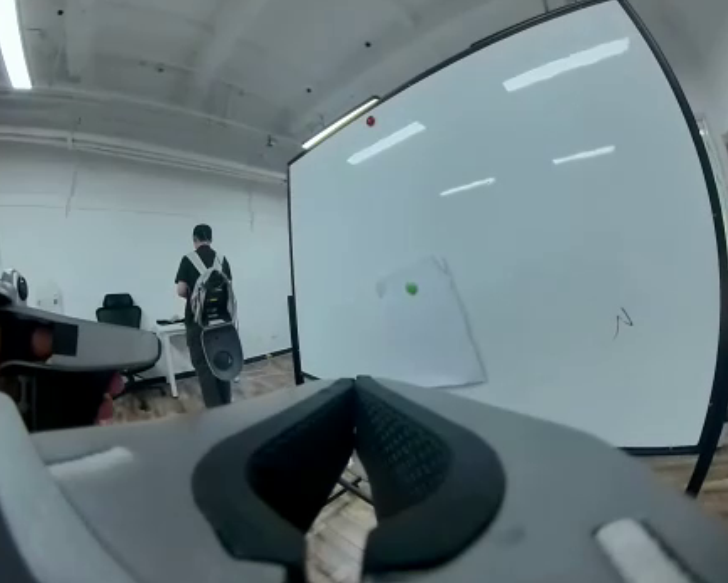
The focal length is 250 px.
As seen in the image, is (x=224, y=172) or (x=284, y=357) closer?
(x=224, y=172)

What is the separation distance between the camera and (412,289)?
2.001 feet

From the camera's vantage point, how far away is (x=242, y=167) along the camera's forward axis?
8.517ft

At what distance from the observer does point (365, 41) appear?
189.2 cm

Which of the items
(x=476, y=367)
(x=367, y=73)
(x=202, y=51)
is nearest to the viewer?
(x=476, y=367)

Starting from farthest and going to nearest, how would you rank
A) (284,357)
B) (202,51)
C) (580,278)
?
(284,357) → (202,51) → (580,278)

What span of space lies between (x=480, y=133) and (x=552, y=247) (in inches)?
10.88

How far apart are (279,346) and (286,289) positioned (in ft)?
2.63

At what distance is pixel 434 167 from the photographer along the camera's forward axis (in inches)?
20.76

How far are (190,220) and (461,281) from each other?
3031mm

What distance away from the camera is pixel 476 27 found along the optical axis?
1.69 meters

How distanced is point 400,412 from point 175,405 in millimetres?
2768

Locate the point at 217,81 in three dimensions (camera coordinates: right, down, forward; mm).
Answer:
(-1628, -2255, 1958)

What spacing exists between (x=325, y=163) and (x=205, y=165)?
2.46 meters

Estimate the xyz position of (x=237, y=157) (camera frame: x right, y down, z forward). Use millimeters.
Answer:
(-1565, -1617, 2634)

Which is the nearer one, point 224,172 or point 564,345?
point 564,345

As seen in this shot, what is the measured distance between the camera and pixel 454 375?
0.56m

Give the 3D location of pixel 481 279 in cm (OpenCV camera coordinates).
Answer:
(24.1, -2.0, 49.7)

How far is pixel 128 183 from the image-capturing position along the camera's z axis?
75.73 inches

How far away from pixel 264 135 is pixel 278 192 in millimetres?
850

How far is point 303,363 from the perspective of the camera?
0.97m

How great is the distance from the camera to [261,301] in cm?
320.7
